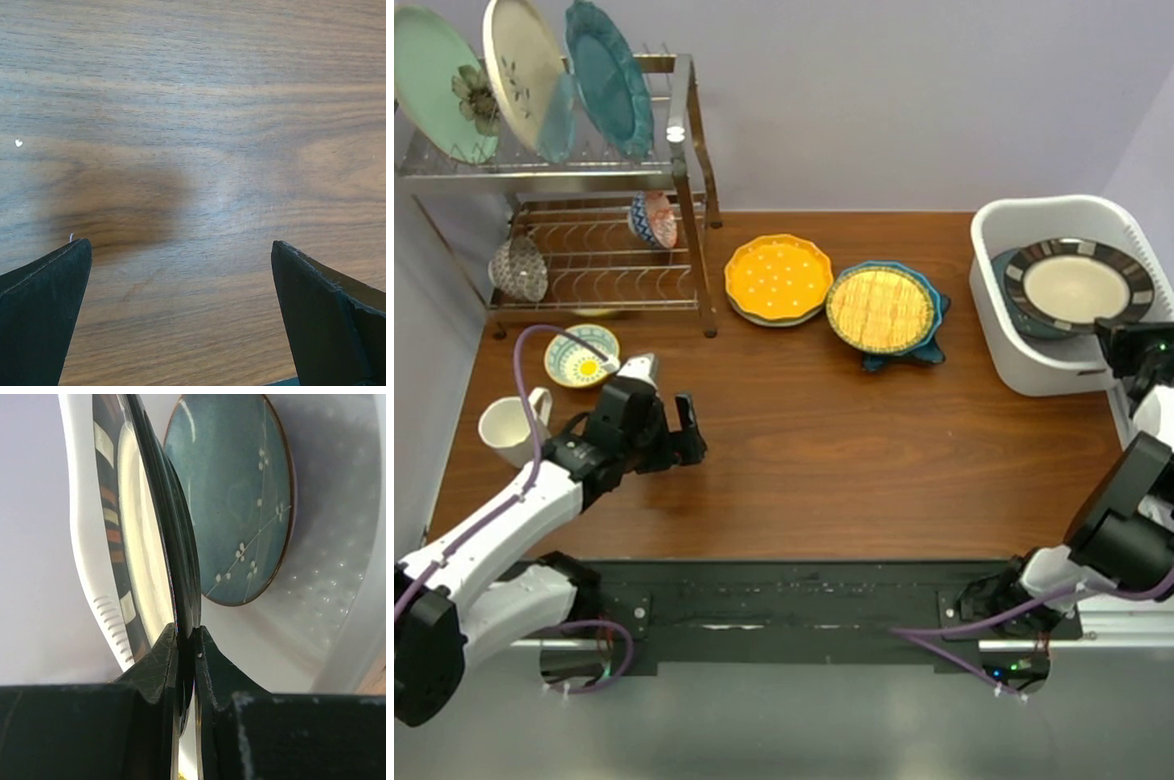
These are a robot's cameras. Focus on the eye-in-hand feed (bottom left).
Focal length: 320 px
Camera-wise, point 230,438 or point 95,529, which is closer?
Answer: point 230,438
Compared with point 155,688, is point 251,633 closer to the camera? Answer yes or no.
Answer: no
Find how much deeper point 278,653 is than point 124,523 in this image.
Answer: 6.4 cm
